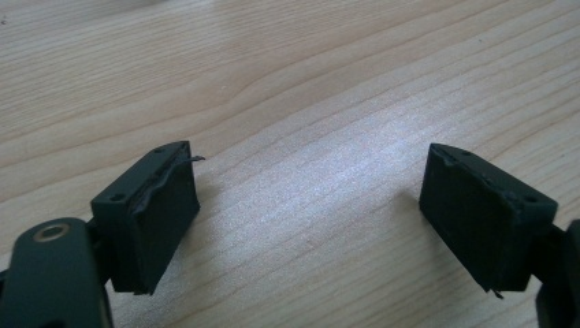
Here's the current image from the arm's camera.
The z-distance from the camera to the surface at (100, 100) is 0.122 meters.
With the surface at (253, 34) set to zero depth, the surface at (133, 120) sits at -0.021 meters.
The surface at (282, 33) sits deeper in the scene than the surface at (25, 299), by 0.093 meters.
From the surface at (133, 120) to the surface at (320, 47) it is 0.087 meters.
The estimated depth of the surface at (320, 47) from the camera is 0.137 meters.
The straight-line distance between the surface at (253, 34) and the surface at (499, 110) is 0.114 meters.
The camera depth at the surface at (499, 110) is 0.126 meters.
